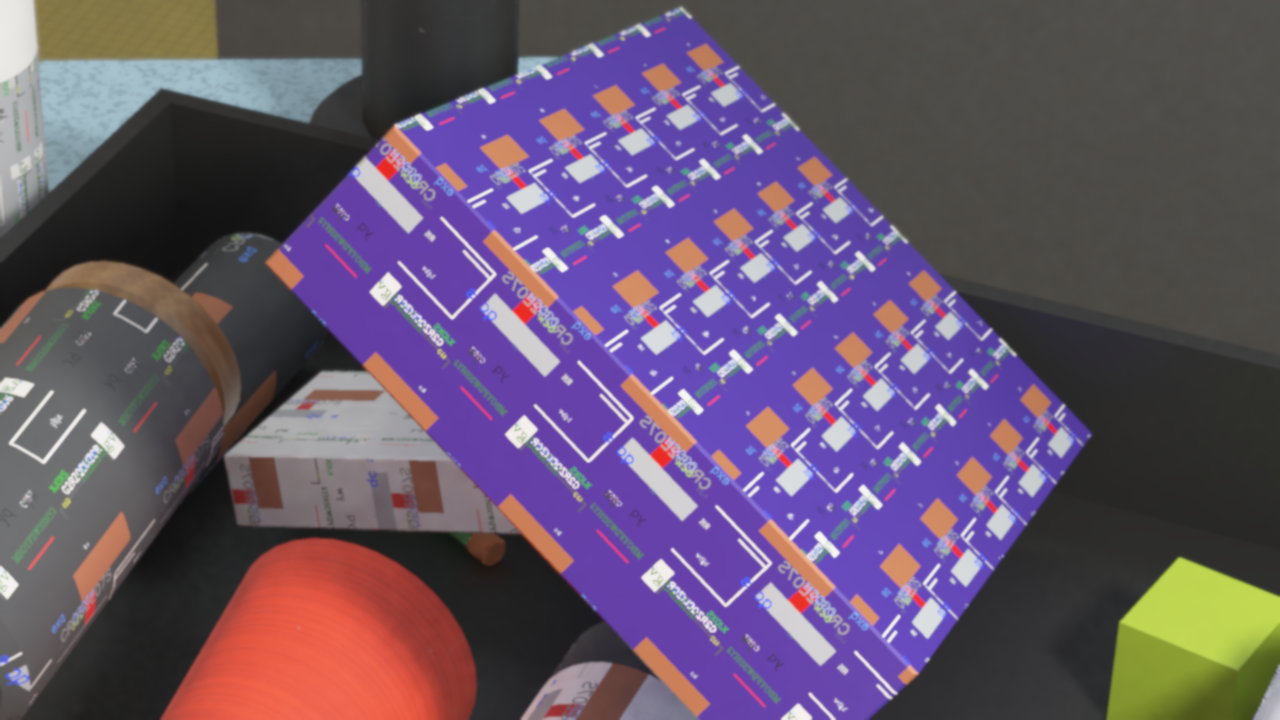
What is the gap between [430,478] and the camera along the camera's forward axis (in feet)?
3.74

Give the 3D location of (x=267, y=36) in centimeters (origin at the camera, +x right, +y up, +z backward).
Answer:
(-18.6, 16.1, -177.1)

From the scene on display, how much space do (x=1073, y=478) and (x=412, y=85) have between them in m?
0.29

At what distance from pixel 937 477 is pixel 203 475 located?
0.920 ft

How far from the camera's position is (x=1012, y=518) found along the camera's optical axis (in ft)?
3.51

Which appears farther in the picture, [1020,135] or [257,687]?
[1020,135]

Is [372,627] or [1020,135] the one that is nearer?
[372,627]

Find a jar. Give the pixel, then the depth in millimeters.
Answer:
(95, 449), 1061 millimeters

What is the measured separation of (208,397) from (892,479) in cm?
22.5

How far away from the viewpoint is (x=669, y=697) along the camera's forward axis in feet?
3.44

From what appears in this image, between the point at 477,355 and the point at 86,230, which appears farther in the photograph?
the point at 86,230

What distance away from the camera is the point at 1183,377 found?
118.7cm

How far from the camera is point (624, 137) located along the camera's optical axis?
3.489ft

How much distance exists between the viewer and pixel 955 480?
1.06 meters

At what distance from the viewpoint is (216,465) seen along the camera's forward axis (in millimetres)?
1233

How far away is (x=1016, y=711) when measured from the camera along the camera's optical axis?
1134 mm

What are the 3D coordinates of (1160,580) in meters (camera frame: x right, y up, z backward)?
(0.165, -0.070, -1.126)

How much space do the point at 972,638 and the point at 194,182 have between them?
0.35 metres
